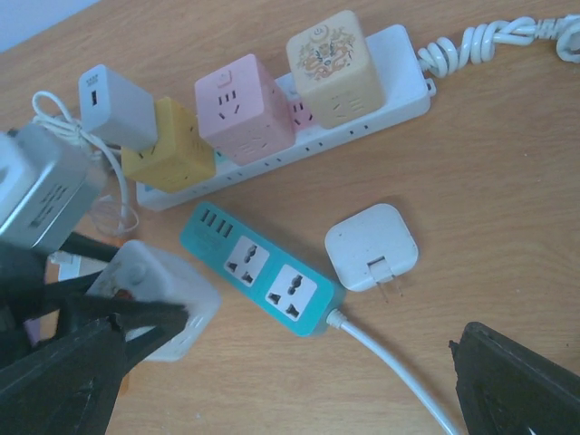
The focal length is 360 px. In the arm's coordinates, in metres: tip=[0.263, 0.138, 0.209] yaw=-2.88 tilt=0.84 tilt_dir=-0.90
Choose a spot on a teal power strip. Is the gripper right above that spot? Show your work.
Teal power strip: at (299, 296)
Where the gripper would land: (400, 331)
Offset right in the image ≈ -0.069 m
Offset up in the image ≈ 0.026 m
Image right, in the arm's axes = (cos(yaw), sin(yaw)) = (cos(-2.88), sin(-2.88)) = (-0.966, -0.259)
Image up, in the arm's axes = (-sin(yaw), cos(yaw)) = (0.259, -0.966)
Move = offset right · image right + offset up · image up = -0.069 · (-0.966, -0.259) + 0.026 · (0.259, -0.966) = (0.073, -0.007) m
Goal = tip + move = (0.263, 0.138) + (0.073, -0.007) = (0.336, 0.131) m
Distance to move = √(0.073² + (-0.007)²) = 0.073 m
Lined up (within 0.02 m)? 0.073 ≥ 0.02, so no
